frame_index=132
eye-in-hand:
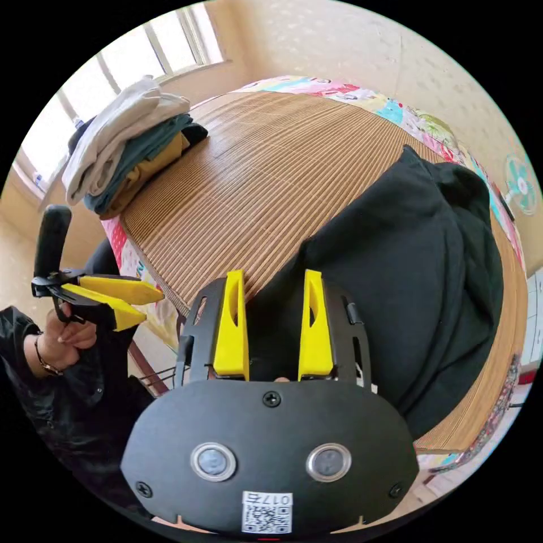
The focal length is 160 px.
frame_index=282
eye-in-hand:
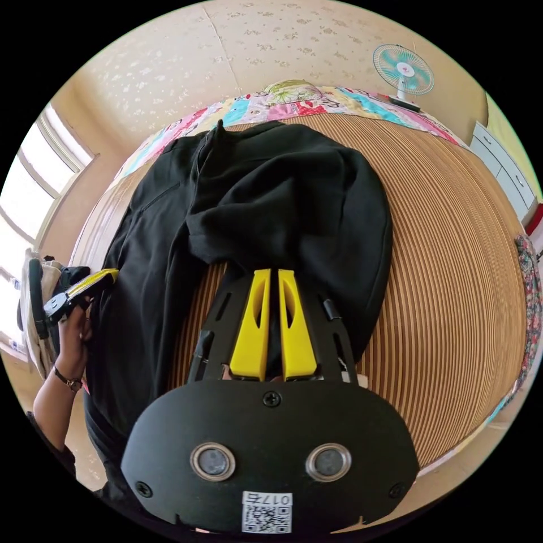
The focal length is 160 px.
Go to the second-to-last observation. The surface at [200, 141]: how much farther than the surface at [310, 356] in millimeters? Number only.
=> 205
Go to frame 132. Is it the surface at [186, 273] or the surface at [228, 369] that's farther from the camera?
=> surface at [186, 273]
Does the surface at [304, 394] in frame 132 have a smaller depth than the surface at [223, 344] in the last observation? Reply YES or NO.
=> YES
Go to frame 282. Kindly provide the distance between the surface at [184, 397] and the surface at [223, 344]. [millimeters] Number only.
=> 30
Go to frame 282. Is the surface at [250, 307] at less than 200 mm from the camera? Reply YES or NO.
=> YES
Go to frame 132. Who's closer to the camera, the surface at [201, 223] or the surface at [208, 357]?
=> surface at [208, 357]
